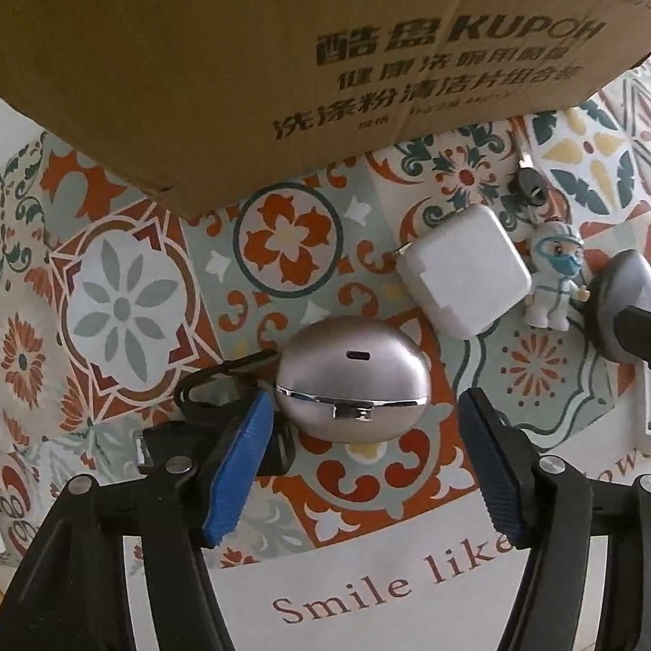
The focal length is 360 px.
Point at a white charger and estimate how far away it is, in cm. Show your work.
Position in the image: (465, 272)
Edges: (436, 228), (494, 320)
Size in pixels = √((494 - 436)² + (320 - 228)²) = 109 px
Real size ≈ 4.3 cm
Depth = focal length × real size / size in pixels = 360 × 4.3 / 109 = 14.2 cm
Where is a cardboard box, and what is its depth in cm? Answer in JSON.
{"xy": [219, 51], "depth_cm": 6.1}
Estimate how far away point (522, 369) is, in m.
0.167
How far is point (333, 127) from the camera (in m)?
0.120
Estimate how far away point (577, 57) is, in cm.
10.5
